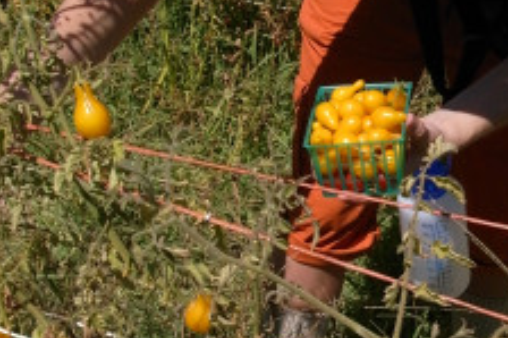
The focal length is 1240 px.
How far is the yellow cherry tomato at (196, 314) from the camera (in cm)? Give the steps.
Opposite edges: (198, 294), (198, 335)
Real span: about 4.3 cm
Span in the image = 335 - 294 = 41 px
Depth = focal length * real span / span in the image = 1240 * 4.3 / 41 = 130.0 cm
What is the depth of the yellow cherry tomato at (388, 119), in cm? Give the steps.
Opposite edges: (370, 115), (405, 121)
Real span: about 4.2 cm
Span in the image = sqrt((405 - 370)^2 + (121 - 115)^2) = 36 px
Depth = focal length * real span / span in the image = 1240 * 4.2 / 36 = 144.7 cm
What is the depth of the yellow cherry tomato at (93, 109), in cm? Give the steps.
Opposite edges: (87, 83), (86, 140)
Real span: about 5.8 cm
Span in the image = sqrt((87 - 86)^2 + (140 - 83)^2) = 57 px
Depth = focal length * real span / span in the image = 1240 * 5.8 / 57 = 126.2 cm
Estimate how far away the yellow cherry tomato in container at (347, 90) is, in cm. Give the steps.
Opposite edges: (329, 97), (365, 86)
Real span: about 4.7 cm
Span in the image = sqrt((365 - 329)^2 + (97 - 86)^2) = 38 px
Depth = focal length * real span / span in the image = 1240 * 4.7 / 38 = 153.4 cm
